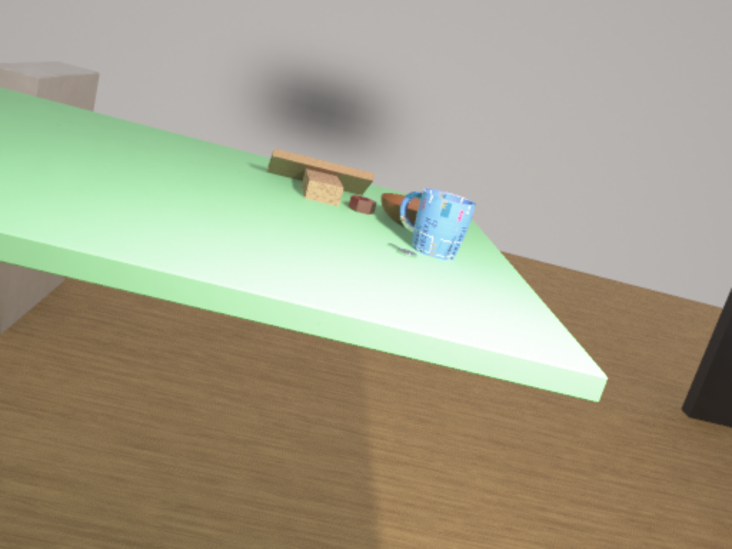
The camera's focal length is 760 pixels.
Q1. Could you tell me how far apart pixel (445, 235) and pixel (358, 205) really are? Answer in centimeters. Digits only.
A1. 22.3

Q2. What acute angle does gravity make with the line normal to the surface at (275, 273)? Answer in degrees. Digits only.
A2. 0

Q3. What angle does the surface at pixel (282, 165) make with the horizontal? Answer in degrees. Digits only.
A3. 32

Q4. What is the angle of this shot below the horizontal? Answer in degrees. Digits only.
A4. 15

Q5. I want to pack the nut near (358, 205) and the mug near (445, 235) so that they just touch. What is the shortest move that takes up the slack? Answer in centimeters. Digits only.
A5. 10.8

